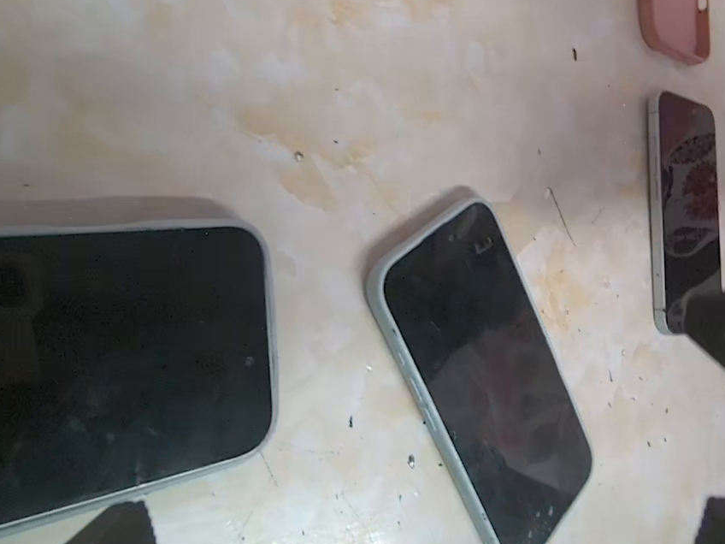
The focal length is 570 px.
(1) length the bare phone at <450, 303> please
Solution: ~149 mm.
